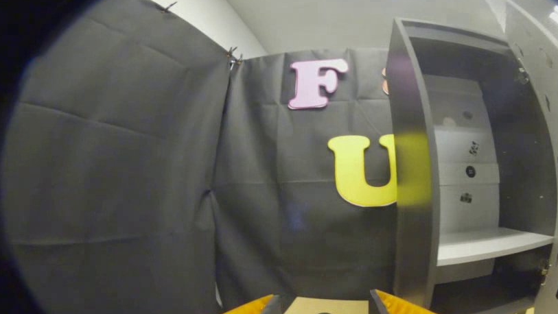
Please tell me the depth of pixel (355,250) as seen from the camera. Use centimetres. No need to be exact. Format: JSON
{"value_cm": 77}

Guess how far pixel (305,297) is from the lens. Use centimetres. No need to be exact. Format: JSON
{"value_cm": 79}

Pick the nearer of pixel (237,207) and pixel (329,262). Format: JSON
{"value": "pixel (329,262)"}

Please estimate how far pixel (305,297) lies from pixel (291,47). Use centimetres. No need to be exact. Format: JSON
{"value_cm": 307}

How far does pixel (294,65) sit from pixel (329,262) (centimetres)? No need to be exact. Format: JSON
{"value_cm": 113}

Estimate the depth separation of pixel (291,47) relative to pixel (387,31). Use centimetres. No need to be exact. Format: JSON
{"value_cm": 74}

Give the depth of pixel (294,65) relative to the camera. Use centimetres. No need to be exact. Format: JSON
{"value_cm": 112}

